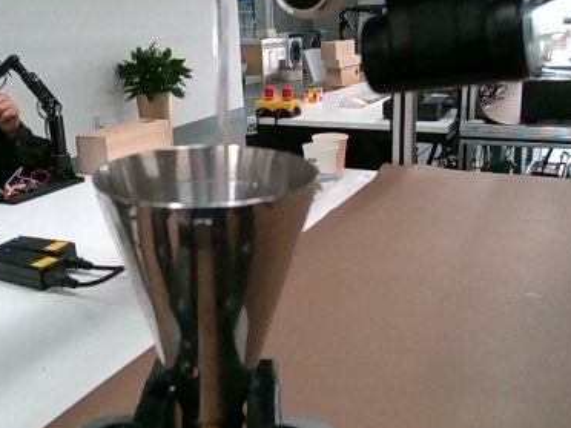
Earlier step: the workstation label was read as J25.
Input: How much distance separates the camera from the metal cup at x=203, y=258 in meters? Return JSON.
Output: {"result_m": 0.106}
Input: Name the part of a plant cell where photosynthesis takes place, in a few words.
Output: The chloroplast
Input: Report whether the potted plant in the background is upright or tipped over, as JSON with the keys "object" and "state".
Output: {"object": "potted plant", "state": "upright"}
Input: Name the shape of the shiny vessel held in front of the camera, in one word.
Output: Conical
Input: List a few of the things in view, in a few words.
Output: Metal cup, plant, paper cups, cardboard boxes, black adapters
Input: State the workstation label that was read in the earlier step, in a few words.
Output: Workstation label J25
